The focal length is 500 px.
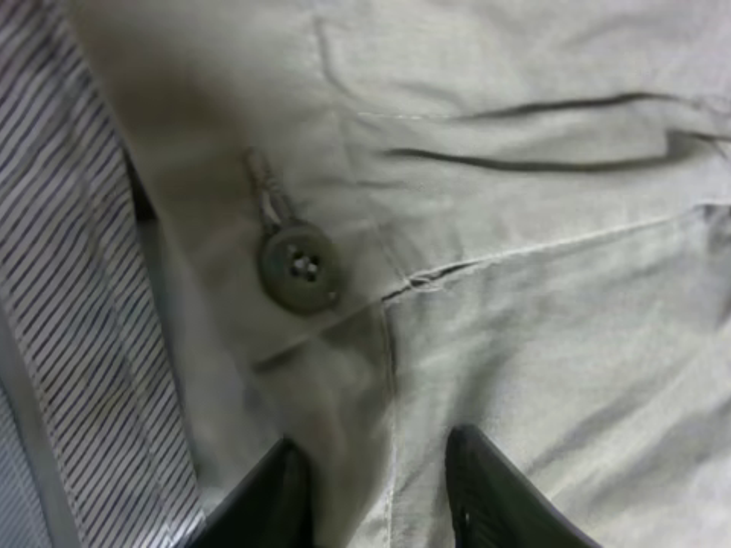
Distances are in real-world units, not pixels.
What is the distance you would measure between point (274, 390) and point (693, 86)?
5.38 inches

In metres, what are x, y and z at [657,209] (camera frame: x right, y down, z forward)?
(0.076, -0.017, 0.126)

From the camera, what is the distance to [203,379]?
9.2 cm

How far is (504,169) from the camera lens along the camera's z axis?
0.11 meters

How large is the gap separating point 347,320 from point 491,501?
4.4cm

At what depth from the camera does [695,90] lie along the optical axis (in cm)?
13.3

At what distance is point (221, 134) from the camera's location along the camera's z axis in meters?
0.09

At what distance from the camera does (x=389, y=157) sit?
0.323 feet

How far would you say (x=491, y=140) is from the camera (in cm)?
10.7

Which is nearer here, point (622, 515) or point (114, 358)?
point (114, 358)

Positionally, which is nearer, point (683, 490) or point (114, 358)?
point (114, 358)

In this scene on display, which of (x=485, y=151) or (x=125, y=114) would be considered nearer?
(x=125, y=114)

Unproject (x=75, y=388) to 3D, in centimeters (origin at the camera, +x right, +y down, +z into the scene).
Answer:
(-5.0, 2.0, 8.7)

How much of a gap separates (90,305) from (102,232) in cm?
1.3

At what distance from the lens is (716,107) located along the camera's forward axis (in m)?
0.14

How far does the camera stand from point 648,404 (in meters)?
0.13

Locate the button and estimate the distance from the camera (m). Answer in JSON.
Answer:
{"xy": [300, 270], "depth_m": 0.093}

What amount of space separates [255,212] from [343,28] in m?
0.04
